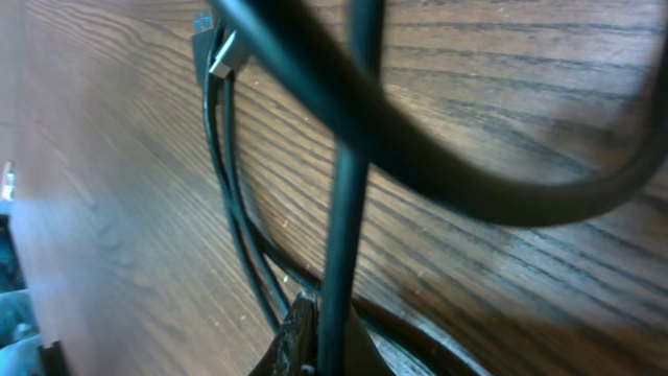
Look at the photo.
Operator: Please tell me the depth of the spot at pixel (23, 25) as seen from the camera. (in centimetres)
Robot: 55.0 centimetres
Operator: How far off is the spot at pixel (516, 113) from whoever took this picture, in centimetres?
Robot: 8.7 centimetres
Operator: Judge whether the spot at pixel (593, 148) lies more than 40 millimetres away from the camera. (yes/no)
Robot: yes
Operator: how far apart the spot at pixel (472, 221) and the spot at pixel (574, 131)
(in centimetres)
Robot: 3.3 centimetres
